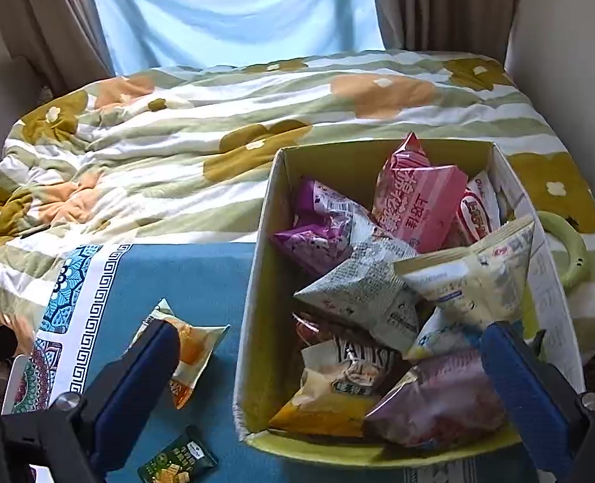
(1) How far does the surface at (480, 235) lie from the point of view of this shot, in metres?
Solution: About 0.338 m.
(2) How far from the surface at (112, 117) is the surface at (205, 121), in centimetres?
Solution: Approximately 42.9 cm.
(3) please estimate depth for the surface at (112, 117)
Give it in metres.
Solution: Approximately 1.131 m.
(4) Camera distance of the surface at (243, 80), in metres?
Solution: Depth: 1.157 m.
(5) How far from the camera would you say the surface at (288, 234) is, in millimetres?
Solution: I'd say 339 mm.
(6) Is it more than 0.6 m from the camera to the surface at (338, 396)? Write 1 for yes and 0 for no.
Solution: 0
